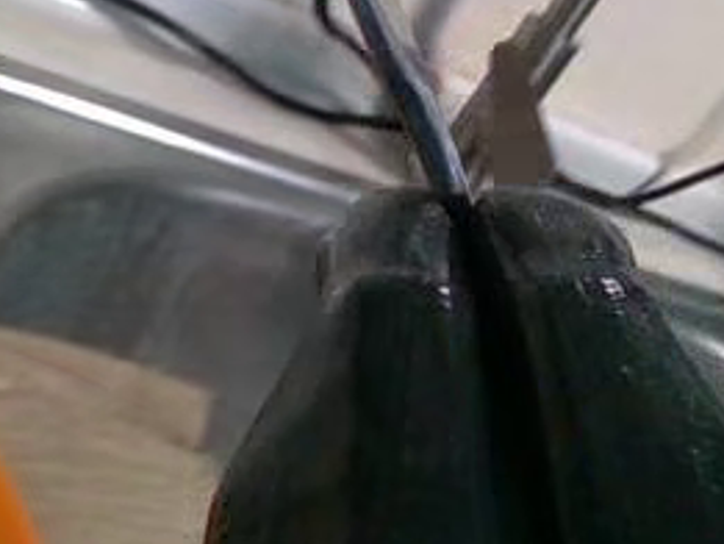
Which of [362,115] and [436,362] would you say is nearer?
[436,362]

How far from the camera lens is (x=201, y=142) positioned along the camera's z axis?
425 mm

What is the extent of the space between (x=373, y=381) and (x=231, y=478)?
0.01m

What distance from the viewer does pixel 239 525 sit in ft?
0.23

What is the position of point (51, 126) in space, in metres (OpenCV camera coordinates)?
(-0.104, -0.049, 0.378)

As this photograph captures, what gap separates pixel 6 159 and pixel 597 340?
30.6 cm

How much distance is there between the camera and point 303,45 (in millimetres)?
504

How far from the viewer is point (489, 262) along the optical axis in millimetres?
84

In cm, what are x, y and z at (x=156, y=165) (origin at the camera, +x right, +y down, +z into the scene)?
(-7.2, -3.8, 40.0)

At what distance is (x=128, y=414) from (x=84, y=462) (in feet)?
0.07

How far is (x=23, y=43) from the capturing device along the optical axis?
16.11 inches

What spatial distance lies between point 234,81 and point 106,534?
286mm

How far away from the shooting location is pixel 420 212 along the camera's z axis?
93 mm

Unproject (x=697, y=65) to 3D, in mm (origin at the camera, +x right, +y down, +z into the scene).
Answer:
(183, -112, 607)

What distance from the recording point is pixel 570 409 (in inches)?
2.69

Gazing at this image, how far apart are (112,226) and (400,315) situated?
32.3 centimetres

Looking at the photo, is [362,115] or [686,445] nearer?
[686,445]

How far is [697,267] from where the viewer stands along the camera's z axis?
634 millimetres

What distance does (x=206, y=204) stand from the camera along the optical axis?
410 mm
